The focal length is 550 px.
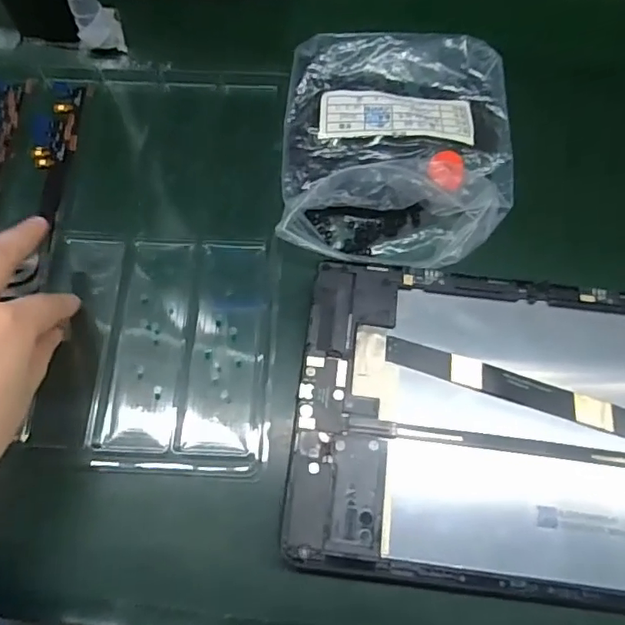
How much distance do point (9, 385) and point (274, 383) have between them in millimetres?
128

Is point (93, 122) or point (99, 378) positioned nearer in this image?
point (99, 378)

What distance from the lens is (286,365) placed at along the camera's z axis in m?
0.305

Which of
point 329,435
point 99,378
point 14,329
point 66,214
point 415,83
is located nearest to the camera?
point 14,329

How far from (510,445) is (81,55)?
375 mm

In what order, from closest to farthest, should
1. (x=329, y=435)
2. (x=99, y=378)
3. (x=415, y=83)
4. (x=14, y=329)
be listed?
(x=14, y=329) → (x=329, y=435) → (x=99, y=378) → (x=415, y=83)

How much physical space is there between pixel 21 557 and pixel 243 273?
18.5 centimetres

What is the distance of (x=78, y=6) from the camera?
347 millimetres

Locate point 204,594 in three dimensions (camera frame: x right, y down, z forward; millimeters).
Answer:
(-53, 137, 270)

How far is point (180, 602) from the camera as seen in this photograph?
0.267 meters

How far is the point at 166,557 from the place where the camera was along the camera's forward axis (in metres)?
0.273

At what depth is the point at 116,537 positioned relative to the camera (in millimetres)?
275

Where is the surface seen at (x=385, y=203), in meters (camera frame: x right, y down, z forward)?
(0.044, -0.066, 0.327)

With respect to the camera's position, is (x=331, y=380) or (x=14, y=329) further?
(x=331, y=380)

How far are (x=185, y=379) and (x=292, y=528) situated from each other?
0.099 meters

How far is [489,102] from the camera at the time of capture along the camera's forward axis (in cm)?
36.1

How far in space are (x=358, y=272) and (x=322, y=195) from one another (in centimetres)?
6.0

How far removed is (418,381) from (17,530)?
8.51 inches

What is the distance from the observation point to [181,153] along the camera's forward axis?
1.161ft

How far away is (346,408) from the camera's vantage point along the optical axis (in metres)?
0.268

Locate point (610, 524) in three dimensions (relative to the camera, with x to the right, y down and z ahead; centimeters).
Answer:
(13.4, 9.6, 25.3)

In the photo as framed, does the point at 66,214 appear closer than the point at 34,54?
Yes

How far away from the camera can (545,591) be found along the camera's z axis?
24.8 centimetres
